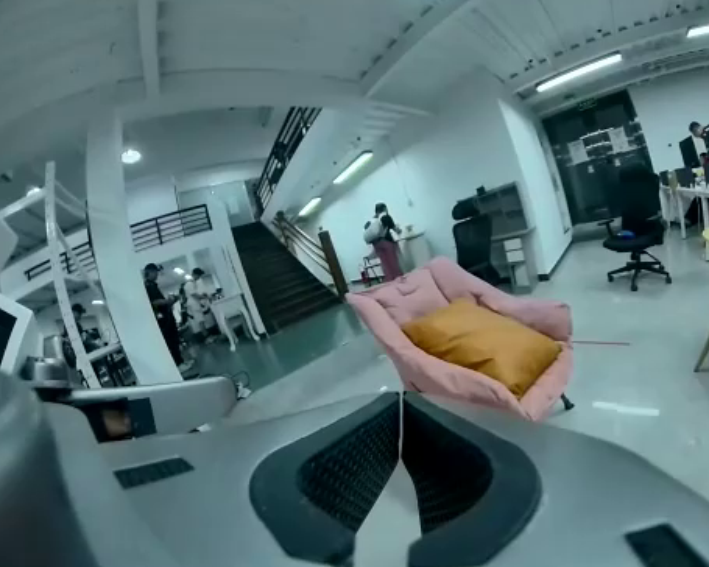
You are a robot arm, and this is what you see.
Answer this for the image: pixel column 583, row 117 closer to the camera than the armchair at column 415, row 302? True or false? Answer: false
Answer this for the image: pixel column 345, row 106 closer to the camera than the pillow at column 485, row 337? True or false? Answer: false
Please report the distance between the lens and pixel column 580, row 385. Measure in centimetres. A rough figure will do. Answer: Roughly 84 cm from the viewpoint.
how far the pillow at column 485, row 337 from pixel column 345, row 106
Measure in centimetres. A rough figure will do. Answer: Somewhere around 267 cm.
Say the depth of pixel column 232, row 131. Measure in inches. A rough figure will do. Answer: It's 223 in away.
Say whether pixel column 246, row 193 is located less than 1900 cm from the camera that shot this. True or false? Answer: true
